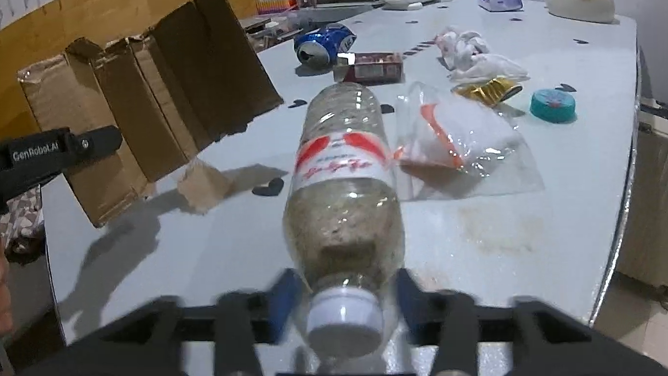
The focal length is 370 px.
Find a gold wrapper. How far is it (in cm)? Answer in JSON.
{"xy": [488, 88], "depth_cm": 33.3}
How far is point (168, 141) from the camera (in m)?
0.264
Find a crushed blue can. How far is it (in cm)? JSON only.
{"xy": [324, 41], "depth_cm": 50.4}
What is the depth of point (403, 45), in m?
0.583
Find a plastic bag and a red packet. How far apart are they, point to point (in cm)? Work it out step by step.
Plastic bag: pixel (459, 144), depth ≈ 24.7 cm
Red packet: pixel (373, 65), depth ≈ 43.6 cm
Gap in the image plane ≈ 12.9 cm
Depth gap = 43.6 - 24.7 = 18.9 cm
Distance = sqrt(gap in the image plane^2 + depth gap^2) = sqrt(12.9^2 + 18.9^2) = 22.9 cm
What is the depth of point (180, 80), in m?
0.272
